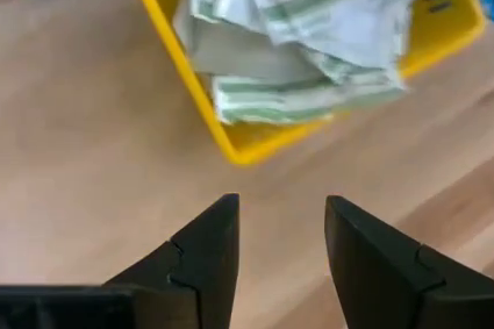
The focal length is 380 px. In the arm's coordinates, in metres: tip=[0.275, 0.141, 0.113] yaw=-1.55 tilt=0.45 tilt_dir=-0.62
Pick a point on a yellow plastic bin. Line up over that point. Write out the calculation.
Yellow plastic bin: pixel (262, 138)
Where the gripper would land: (216, 187)
Error right in the picture ≈ 0.011 m
Error up in the picture ≈ 0.027 m
Picture right, in the arm's axes = (cos(yaw), sin(yaw)) = (cos(-1.55), sin(-1.55)) = (0.021, -1.000)
Picture up, in the arm's axes = (-sin(yaw), cos(yaw)) = (1.000, 0.021)
Move = error right × picture right + error up × picture up = 0.011 × (0.021, -1.000) + 0.027 × (1.000, 0.021) = (0.027, -0.010) m
Target = tip + move = (0.275, 0.141) + (0.027, -0.010) = (0.302, 0.131) m
Length of the move = √(0.027² + (-0.010)²) = 0.029 m
Lined up to begin with (within 0.02 m)? 0.029 ≥ 0.02, so no
